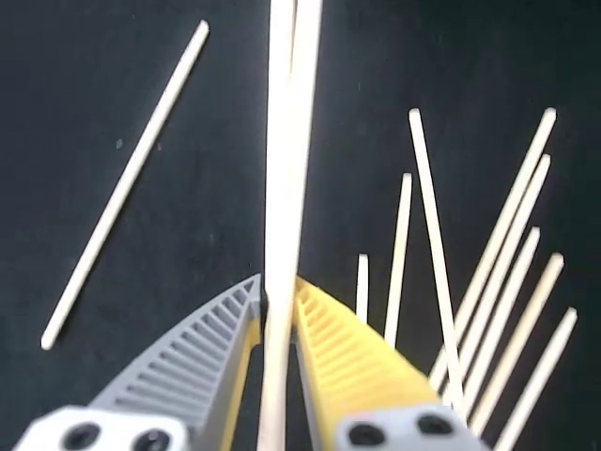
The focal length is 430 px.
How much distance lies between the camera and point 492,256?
223 mm

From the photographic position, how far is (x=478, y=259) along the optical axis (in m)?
0.22

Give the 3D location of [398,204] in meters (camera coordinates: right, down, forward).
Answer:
(0.057, -0.008, 0.224)

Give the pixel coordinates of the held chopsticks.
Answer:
(284, 169)

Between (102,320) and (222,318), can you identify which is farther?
(102,320)

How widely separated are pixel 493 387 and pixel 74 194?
24.2 cm

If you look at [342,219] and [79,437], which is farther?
[342,219]

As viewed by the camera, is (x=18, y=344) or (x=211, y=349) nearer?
(x=211, y=349)

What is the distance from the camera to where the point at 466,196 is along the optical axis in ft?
0.73

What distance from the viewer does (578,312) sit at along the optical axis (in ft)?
0.73

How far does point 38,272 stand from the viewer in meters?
0.23

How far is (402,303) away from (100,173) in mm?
174

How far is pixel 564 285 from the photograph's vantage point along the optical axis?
221 millimetres

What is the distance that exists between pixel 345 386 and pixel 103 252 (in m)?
0.18

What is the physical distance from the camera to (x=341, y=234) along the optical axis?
0.738 feet

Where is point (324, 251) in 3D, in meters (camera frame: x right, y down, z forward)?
(0.018, 0.016, 0.225)

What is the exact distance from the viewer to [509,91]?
22.3cm

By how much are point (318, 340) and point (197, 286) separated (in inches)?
5.25
